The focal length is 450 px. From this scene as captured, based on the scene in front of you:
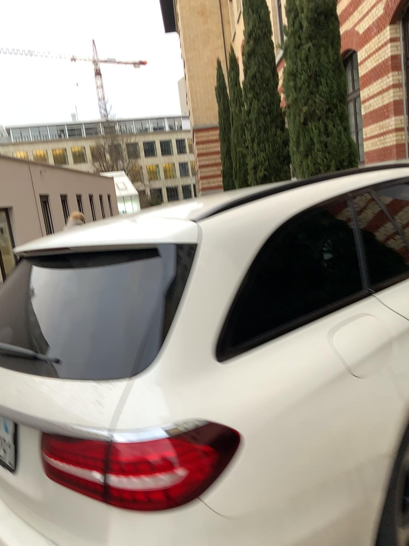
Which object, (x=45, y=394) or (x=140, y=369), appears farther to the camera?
(x=45, y=394)

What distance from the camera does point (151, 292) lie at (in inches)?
47.4

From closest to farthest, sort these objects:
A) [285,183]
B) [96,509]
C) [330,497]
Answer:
[96,509]
[330,497]
[285,183]

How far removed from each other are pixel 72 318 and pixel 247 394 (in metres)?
0.53

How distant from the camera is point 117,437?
1003 mm

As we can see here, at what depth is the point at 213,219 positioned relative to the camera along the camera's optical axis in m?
1.37

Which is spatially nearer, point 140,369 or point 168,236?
point 140,369

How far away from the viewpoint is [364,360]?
1330mm

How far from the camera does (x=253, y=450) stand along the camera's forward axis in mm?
1040

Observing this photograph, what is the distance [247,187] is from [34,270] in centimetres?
87

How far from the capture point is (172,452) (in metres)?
0.98

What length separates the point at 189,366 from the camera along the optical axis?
3.60 feet

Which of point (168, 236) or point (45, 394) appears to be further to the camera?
point (168, 236)

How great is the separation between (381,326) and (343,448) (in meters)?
0.44

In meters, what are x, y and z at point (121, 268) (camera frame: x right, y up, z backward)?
(-0.24, 0.00, -1.30)

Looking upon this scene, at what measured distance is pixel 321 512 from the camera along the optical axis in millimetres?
1132

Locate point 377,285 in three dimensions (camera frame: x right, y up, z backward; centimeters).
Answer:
(61, -7, -159)

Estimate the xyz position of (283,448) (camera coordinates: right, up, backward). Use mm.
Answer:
(191, -432, -1082)

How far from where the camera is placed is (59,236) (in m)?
1.48

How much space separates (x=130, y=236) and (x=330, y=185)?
82 centimetres

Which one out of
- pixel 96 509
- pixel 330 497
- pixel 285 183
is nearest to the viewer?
pixel 96 509

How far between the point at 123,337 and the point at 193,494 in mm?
401

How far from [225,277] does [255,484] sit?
52 centimetres
